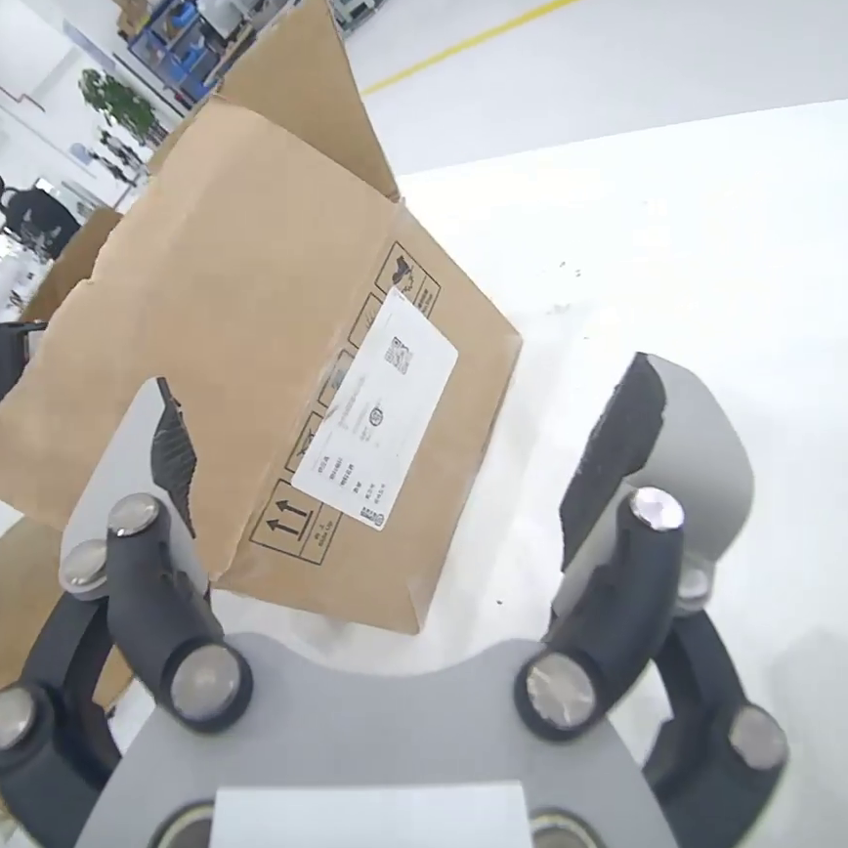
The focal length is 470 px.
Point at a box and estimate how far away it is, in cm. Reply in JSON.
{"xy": [253, 271], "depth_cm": 23.5}
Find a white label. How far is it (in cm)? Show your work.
Pixel: (366, 443)
Edge pixels: (334, 507), (430, 323)
Apparent size = sqrt((430 - 334)**2 + (507 - 323)**2) = 208 px
Real size ~ 12.5 cm
Distance from the camera = focal length * real size / apparent size = 470 * 12.5 / 208 = 28.2 cm
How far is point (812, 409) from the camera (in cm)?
22.4
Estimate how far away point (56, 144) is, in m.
6.779
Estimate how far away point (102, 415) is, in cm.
20.5
